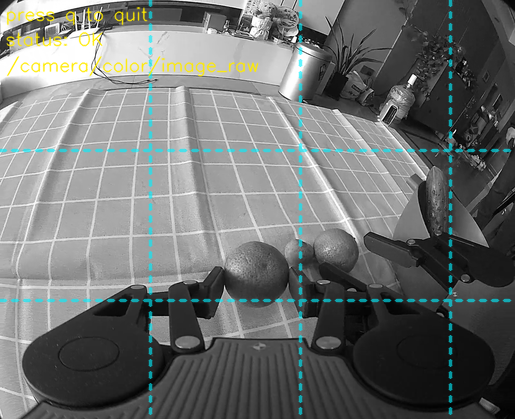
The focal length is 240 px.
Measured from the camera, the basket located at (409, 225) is 0.22 m away.
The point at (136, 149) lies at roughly 0.25 m from the camera.
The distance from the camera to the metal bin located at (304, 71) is 1.31 m.
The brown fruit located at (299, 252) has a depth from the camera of 0.21 m.
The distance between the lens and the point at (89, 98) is 0.29 m.
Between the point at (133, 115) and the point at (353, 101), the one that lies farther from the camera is the point at (353, 101).
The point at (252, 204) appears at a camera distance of 0.25 m.
